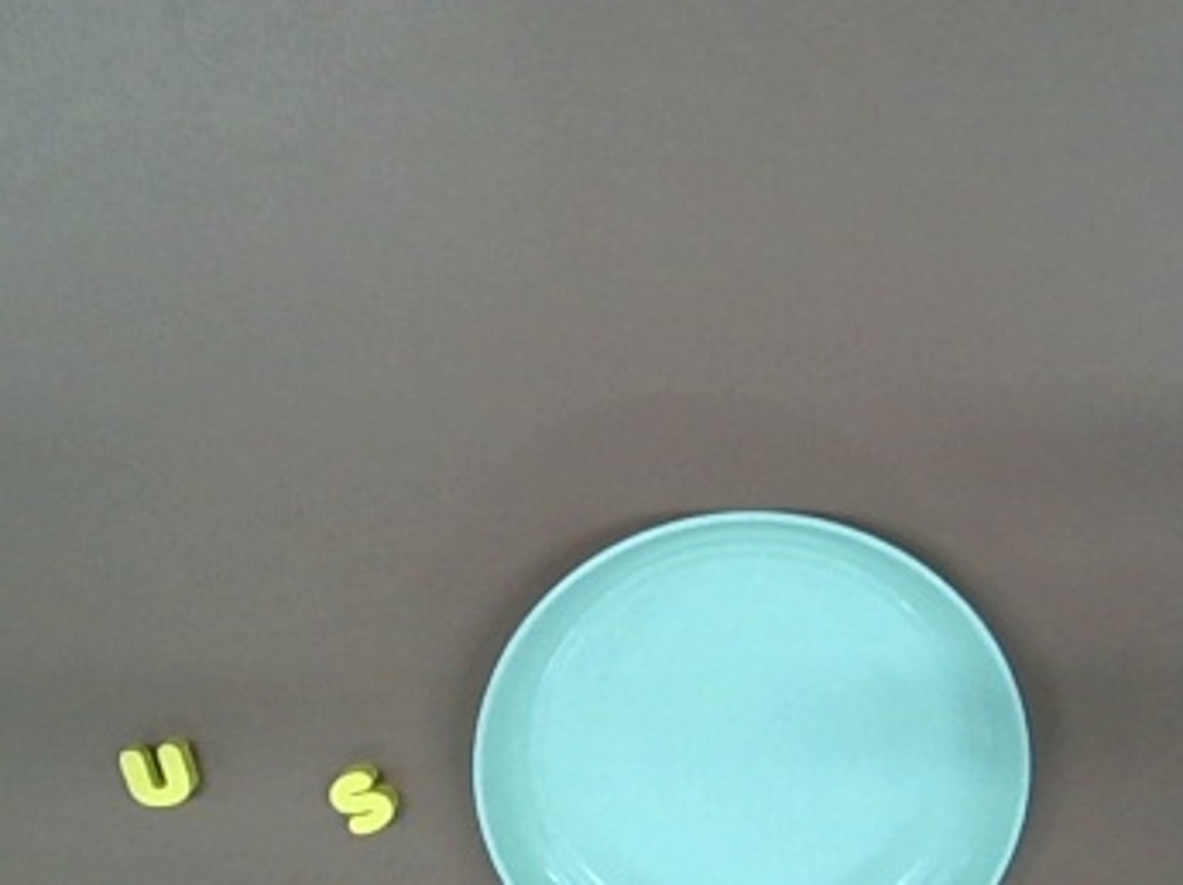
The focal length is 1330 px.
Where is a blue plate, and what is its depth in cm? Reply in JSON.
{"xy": [752, 742], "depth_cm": 49.0}
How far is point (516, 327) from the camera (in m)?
0.443
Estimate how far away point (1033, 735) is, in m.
0.491
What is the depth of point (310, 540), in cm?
46.6
